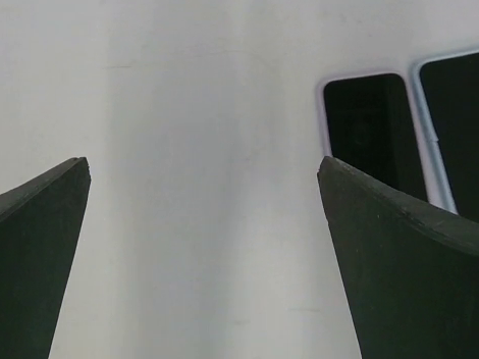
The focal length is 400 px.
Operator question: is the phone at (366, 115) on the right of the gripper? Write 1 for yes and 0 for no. 1
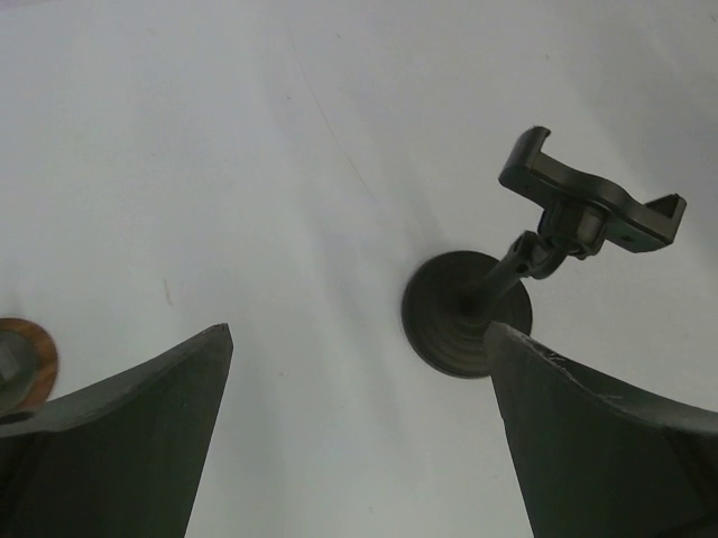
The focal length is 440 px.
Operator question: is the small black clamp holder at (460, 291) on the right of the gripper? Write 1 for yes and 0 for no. 1
